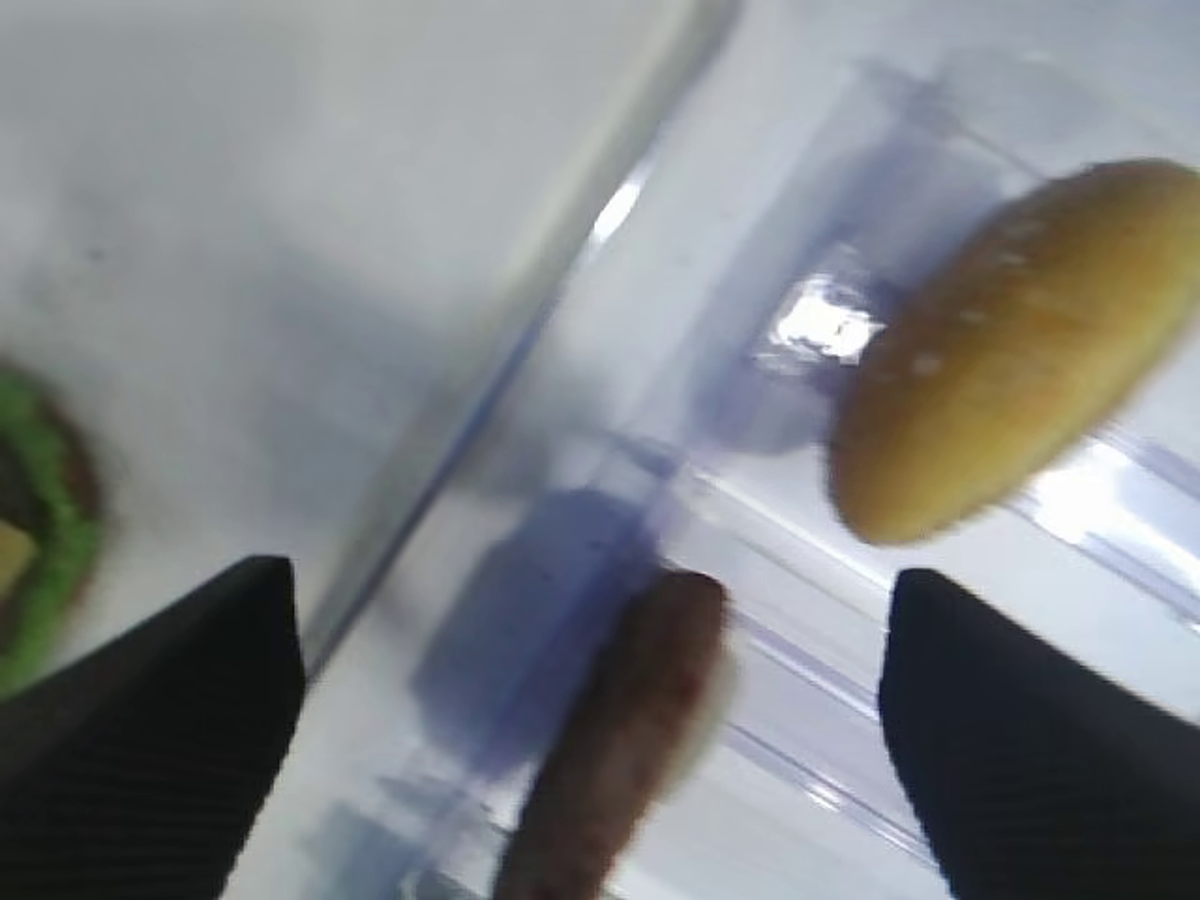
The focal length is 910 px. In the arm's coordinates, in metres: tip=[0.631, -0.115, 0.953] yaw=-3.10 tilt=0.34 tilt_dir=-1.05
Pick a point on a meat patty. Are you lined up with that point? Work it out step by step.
Meat patty: at (619, 734)
Going straight down, the gripper lands at: (678, 471)
Offset right in the picture ~ -0.006 m
Offset up in the picture ~ -0.046 m
Picture right, in the arm's axes = (cos(yaw), sin(yaw)) = (cos(-3.10), sin(-3.10)) = (-0.999, -0.042)
Picture up, in the arm's axes = (-sin(yaw), cos(yaw)) = (0.042, -0.999)
Move = offset right * picture right + offset up * picture up = -0.006 * (-0.999, -0.042) + (-0.046) * (0.042, -0.999) = (0.004, 0.046) m
Target = tip + move = (0.631, -0.115) + (0.004, 0.046) = (0.635, -0.069) m
Length of the move = sqrt(0.004**2 + 0.046**2) = 0.046 m
Lined up (within 0.02 m)? 0.046 >= 0.02, so no
